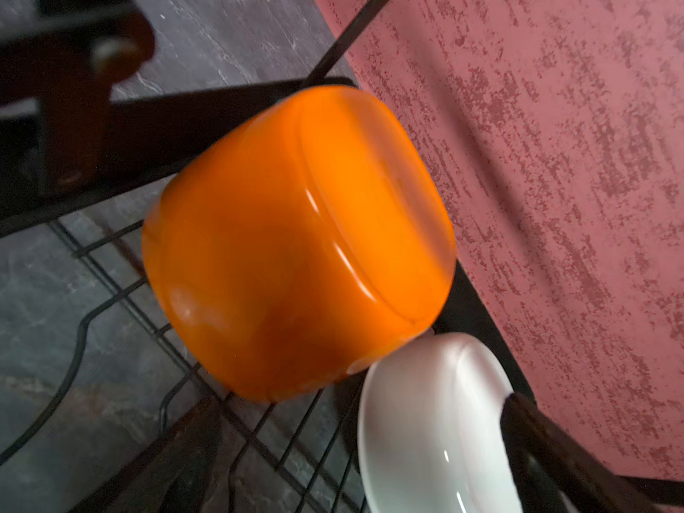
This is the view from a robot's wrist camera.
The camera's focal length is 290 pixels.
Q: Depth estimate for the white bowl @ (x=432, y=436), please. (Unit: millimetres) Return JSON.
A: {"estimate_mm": 126}
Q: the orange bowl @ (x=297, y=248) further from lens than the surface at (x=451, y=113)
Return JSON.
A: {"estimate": false}
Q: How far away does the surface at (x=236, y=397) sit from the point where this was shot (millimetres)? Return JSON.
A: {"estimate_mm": 144}
